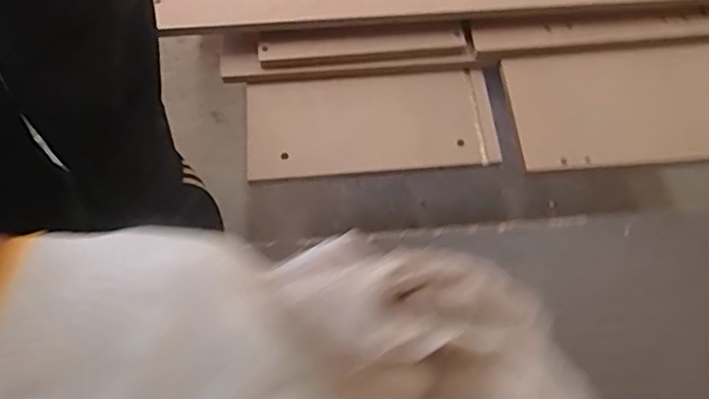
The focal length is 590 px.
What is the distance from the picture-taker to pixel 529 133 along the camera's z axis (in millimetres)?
810

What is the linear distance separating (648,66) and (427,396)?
2.487ft

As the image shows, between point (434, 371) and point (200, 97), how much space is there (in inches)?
38.32

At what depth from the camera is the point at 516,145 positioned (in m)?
0.809

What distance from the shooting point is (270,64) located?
84.6 cm

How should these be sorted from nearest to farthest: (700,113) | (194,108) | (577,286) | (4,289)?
(4,289)
(577,286)
(700,113)
(194,108)

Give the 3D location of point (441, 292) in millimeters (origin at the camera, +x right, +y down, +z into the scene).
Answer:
(39, 42, 268)

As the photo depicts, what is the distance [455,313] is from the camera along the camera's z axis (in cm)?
27.2

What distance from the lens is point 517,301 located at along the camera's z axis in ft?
0.962

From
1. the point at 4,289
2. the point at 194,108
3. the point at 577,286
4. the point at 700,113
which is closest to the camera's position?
the point at 4,289

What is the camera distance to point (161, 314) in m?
0.230

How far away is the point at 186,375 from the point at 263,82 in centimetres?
66.9

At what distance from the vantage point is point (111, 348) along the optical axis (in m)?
0.228

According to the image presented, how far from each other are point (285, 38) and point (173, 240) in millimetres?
633

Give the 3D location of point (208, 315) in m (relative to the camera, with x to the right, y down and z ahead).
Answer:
(-0.058, 0.046, 0.235)

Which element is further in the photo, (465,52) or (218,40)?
(218,40)

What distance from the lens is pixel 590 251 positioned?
0.340 meters

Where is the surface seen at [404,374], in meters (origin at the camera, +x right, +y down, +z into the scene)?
(0.023, 0.080, 0.272)

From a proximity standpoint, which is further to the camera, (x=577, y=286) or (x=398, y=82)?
(x=398, y=82)

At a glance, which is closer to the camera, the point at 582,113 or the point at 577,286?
the point at 577,286

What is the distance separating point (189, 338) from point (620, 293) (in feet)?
0.853

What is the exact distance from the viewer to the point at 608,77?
0.848m

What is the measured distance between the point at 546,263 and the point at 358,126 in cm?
52.3
